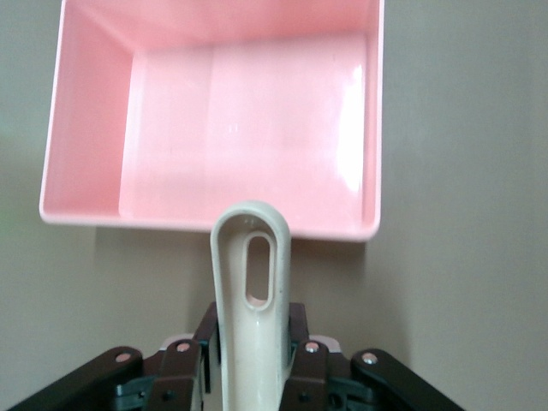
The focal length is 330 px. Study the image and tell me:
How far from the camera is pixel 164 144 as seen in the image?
1.340ft

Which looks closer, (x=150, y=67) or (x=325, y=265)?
(x=325, y=265)

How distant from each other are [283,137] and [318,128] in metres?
0.04

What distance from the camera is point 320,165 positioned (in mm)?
363

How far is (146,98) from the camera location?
420 mm

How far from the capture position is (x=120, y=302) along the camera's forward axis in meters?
0.41

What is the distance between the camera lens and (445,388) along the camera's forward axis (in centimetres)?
32.1

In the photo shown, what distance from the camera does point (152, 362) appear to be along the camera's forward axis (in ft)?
0.38

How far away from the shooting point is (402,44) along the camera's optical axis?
35.6 cm

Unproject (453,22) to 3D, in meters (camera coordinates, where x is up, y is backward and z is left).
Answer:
(0.196, -0.346, -0.186)

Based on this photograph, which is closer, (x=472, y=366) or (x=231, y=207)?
(x=231, y=207)

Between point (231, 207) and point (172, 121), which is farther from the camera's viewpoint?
point (172, 121)

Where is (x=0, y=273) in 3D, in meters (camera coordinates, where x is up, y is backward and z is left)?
(-0.089, -0.453, 0.380)

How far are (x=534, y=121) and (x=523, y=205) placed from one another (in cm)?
8.3

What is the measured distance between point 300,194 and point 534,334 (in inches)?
10.19

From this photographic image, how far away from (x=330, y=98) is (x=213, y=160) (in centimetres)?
15.1

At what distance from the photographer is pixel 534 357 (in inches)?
12.06
